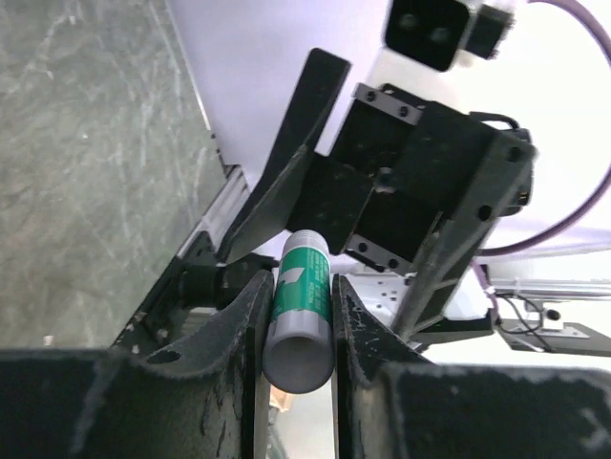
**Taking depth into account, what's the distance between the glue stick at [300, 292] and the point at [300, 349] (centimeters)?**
about 4.1 cm

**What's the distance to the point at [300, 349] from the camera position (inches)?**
about 3.2 in

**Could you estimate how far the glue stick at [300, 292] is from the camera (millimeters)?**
about 122 mm

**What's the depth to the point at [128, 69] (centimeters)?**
about 53.4 cm

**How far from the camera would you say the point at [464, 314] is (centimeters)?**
about 50.1 cm

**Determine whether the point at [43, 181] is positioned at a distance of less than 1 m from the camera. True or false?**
true

